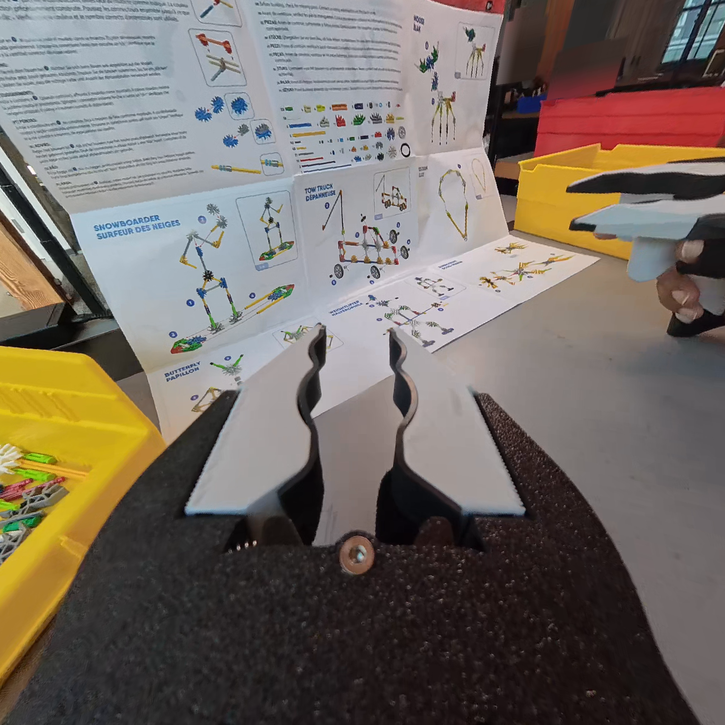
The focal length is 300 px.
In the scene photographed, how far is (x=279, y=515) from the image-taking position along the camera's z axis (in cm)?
6.5

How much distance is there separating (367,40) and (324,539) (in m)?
0.44

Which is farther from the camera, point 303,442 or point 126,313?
point 126,313

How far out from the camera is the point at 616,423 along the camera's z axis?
225mm

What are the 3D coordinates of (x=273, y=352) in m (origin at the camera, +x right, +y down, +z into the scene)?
(-0.094, -0.011, 0.322)

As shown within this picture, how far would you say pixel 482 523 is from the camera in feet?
0.20

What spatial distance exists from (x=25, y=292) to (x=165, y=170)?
239.3 cm

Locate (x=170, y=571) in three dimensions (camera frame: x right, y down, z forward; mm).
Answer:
(-34, 37, 53)

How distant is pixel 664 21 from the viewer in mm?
3686

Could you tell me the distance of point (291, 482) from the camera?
0.222 ft

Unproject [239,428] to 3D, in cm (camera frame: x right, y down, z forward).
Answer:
(-3.3, 1.8, 8.2)

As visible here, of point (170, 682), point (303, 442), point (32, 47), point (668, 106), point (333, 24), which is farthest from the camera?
point (668, 106)

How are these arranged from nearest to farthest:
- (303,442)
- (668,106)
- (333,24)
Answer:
(303,442)
(333,24)
(668,106)

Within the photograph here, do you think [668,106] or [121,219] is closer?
[121,219]

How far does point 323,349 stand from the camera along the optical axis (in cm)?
13.1

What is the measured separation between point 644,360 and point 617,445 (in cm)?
11.3

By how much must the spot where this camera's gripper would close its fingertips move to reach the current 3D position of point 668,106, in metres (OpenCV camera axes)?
(0.479, -0.387, 0.324)

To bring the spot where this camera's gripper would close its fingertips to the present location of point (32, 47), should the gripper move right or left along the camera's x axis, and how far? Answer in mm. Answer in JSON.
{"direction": "left", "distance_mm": 211}

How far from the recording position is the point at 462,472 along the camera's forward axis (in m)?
0.07

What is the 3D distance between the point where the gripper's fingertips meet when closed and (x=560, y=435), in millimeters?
172

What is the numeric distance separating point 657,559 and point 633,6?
20.502ft

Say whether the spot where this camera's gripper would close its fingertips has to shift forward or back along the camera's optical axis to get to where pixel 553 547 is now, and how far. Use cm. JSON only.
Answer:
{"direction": "back", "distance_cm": 9.5}

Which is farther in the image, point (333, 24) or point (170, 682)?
point (333, 24)

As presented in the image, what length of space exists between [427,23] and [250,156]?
27.8 cm

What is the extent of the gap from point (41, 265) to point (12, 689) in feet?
8.49

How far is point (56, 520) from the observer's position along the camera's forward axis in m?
0.15

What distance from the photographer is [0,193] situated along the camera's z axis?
213.8 cm
